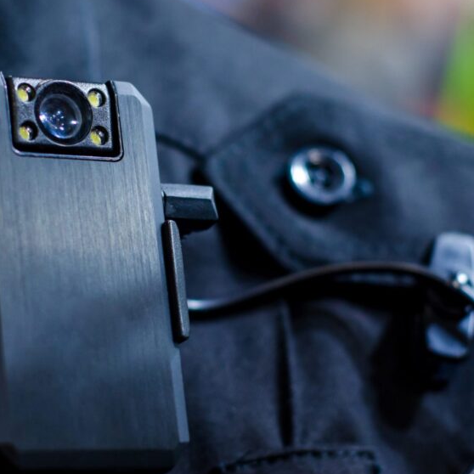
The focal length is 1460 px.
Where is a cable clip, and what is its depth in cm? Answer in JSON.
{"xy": [449, 308], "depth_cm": 33.6}
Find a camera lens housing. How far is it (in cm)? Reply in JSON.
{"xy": [64, 118], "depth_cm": 27.9}
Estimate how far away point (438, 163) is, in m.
0.379
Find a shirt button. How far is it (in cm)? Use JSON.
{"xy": [322, 176], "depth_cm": 36.2}
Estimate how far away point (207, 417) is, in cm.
32.1
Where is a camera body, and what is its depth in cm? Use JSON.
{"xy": [56, 287], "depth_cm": 26.5}
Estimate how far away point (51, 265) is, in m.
0.265
